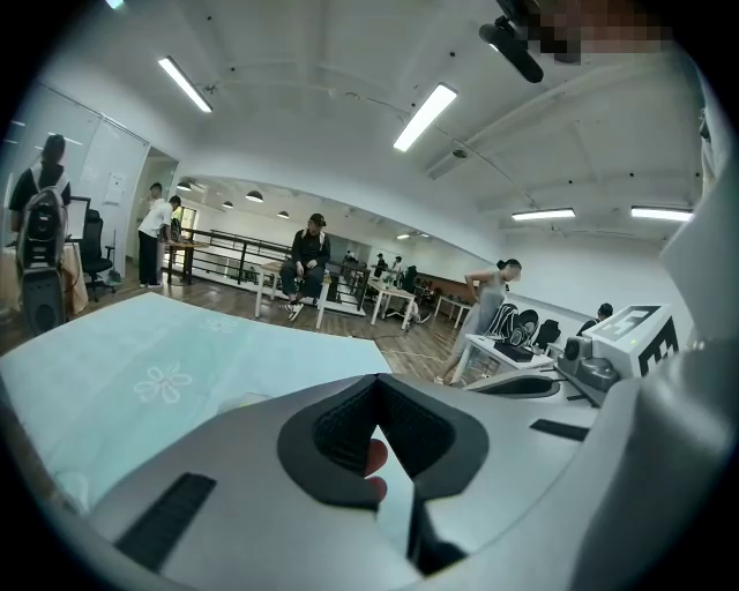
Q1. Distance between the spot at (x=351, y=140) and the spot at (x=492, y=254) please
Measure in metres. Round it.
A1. roughly 4.29m

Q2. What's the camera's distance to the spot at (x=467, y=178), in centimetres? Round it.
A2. I'd say 293cm.

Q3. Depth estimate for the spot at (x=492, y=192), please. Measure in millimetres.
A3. Looks like 2968mm.

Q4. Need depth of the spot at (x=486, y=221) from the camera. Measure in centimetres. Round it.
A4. 382cm.

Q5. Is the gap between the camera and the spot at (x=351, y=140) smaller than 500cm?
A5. Yes.

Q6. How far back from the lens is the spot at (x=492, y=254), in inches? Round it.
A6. Its depth is about 160in.

